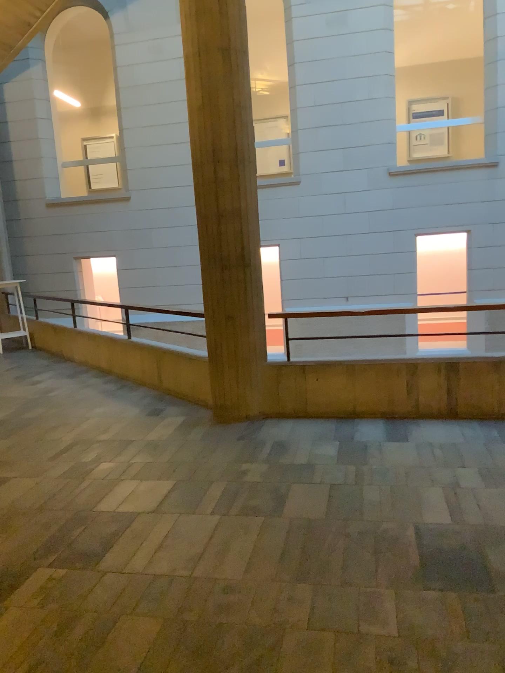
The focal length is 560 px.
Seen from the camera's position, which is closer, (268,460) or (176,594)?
(176,594)

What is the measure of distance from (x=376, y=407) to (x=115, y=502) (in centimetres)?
236

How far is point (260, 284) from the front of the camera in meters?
4.96

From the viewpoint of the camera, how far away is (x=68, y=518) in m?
3.27

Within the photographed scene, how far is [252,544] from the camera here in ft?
9.45

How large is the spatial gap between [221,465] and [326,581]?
155 centimetres

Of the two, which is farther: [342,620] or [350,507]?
[350,507]

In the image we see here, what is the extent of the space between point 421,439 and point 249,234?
2.17m

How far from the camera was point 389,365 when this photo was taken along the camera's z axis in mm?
4824

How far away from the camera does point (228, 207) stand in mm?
4660

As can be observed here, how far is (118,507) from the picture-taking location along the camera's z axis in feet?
11.1

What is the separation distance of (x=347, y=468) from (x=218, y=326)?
1697 mm

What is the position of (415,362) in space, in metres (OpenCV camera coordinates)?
(1.41, 0.29, 4.78)

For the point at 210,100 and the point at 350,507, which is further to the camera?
the point at 210,100

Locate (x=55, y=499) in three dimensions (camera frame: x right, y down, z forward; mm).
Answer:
(-1240, 1078, 3529)

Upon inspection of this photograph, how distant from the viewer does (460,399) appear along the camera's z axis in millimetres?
4617

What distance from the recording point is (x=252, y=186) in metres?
4.84

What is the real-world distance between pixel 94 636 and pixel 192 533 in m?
0.84

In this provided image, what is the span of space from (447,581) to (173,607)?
1.20 metres

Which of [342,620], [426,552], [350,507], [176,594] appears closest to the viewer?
[342,620]

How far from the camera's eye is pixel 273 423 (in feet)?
15.9

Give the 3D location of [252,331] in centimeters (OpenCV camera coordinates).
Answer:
(1, 2, 489)

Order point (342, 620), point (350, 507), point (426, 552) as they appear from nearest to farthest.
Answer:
point (342, 620), point (426, 552), point (350, 507)
